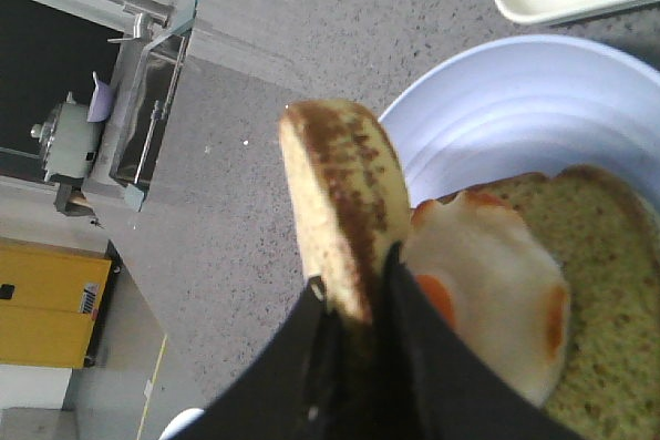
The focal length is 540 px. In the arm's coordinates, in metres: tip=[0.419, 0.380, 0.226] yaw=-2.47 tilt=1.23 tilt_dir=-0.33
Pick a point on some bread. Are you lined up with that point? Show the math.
Bread: pixel (616, 394)
Going straight down, the gripper lands at: (597, 356)
Gap right in the image ~ 0.001 m
Gap up in the image ~ -0.010 m
Image right, in the arm's axes = (cos(yaw), sin(yaw)) = (cos(-2.47), sin(-2.47)) = (-0.783, -0.622)
Image up, in the arm's axes = (-sin(yaw), cos(yaw)) = (0.622, -0.783)
Move = gap right * image right + gap up * image up = 0.001 * (-0.783, -0.622) + (-0.010) * (0.622, -0.783) = (-0.007, 0.007) m
New position = tip + move = (0.419, 0.380) + (-0.007, 0.007) = (0.412, 0.387) m
Length of the move = sqrt((-0.007)**2 + 0.007**2) = 0.010 m
Lined up (within 0.02 m)? 0.010 < 0.02, so yes
